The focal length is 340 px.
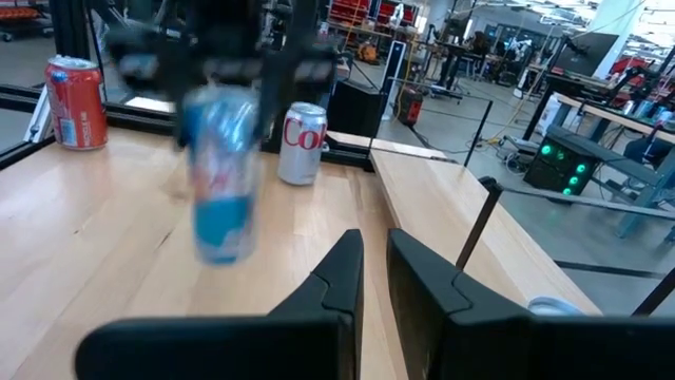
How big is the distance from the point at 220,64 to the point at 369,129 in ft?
7.742

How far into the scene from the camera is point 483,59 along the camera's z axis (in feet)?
14.548

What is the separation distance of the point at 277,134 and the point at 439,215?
334 millimetres

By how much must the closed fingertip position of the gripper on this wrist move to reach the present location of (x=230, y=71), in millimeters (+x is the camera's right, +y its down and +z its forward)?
(-96, -113, 168)

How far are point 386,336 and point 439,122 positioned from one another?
430.9 cm

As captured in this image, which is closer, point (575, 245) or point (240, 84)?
point (240, 84)

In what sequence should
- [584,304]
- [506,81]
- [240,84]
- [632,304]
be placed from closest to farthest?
1. [240,84]
2. [584,304]
3. [632,304]
4. [506,81]

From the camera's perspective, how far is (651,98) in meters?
2.836

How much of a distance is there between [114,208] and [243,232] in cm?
24.0

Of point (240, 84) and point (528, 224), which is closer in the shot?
point (240, 84)

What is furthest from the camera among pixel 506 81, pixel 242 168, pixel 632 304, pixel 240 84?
pixel 506 81

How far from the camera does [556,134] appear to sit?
317.6 centimetres

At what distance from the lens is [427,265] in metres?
0.079

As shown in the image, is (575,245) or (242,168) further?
(575,245)

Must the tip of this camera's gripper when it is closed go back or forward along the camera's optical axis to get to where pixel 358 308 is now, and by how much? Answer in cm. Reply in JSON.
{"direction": "back", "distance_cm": 3.6}

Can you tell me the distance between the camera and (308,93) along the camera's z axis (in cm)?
31.5

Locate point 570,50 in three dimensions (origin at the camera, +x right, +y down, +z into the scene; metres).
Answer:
(2.363, -1.402, 3.458)

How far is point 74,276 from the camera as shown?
31.6 centimetres

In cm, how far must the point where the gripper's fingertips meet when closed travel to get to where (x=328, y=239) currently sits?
34.6

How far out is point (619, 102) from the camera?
3.144 m

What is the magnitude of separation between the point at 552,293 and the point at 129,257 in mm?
449

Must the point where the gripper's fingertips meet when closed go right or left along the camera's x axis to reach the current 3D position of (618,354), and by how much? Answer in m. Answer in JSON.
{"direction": "right", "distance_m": 0.020}

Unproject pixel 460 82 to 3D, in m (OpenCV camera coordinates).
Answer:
(1.663, -1.424, 4.623)

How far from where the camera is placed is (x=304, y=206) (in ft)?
1.672

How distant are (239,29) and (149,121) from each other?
0.442 meters

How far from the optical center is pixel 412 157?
673 millimetres

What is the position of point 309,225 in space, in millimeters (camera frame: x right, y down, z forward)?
(-37, 50, 470)
